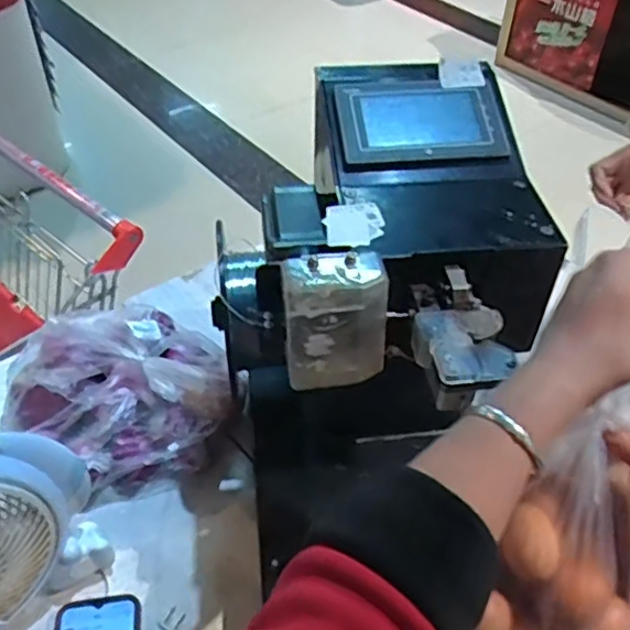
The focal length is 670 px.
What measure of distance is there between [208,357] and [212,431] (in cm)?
8.2

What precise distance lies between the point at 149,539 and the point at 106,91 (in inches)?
87.03

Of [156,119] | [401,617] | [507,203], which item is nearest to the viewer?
[401,617]

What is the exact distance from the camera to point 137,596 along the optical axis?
0.666 meters

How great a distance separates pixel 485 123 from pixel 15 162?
81.7 cm

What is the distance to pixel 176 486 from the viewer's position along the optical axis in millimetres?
749

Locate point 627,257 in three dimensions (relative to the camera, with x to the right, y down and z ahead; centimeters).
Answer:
(17.7, -3.3, 37.6)

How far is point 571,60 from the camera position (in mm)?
2419

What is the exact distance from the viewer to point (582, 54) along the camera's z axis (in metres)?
2.317

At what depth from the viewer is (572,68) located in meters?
2.393

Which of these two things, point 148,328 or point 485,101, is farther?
point 148,328

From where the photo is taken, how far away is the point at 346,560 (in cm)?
31.2

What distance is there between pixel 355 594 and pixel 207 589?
1.360ft

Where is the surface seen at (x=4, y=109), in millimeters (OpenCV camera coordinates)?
(-1010, -670, 2223)

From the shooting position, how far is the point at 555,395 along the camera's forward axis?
342mm

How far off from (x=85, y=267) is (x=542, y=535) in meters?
0.750

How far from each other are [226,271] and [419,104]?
252mm

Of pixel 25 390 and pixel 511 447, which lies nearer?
pixel 511 447

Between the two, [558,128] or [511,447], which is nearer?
[511,447]

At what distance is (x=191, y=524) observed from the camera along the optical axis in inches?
28.46

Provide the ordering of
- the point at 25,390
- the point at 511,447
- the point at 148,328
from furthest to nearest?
the point at 148,328, the point at 25,390, the point at 511,447

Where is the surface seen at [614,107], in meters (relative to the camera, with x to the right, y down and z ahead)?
(1.125, -0.781, 2.494)

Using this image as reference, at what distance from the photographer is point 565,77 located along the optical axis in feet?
8.135
